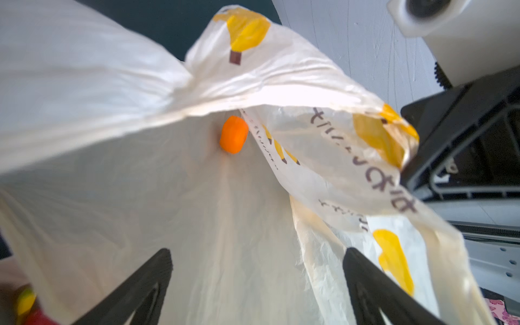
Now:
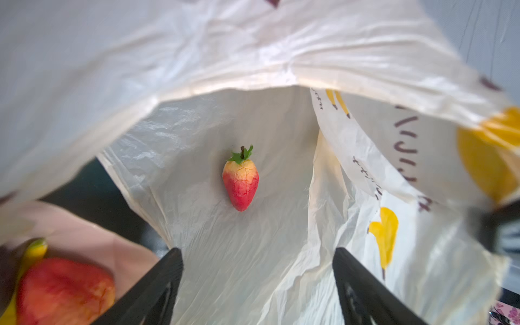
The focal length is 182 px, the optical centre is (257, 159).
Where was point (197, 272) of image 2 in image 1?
[188, 304]
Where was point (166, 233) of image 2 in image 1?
hidden
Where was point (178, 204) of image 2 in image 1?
[168, 238]
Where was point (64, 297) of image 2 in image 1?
out of view
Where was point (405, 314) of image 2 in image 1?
on the gripper
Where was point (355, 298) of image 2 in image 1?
on the gripper
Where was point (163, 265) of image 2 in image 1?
on the gripper
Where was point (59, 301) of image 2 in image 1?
out of view
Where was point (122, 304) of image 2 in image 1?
on the gripper
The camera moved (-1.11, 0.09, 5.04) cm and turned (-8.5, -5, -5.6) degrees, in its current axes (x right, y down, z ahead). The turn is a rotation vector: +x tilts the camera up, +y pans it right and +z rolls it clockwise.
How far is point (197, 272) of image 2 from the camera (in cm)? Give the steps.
Same point in image 1: (188, 304)
Lens distortion: small, but non-square pixels can throw off triangulation
Estimated depth ≈ 24.7 cm
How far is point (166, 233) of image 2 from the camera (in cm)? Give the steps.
Same point in image 1: hidden, so can't triangulate
Estimated depth ≈ 22.1 cm
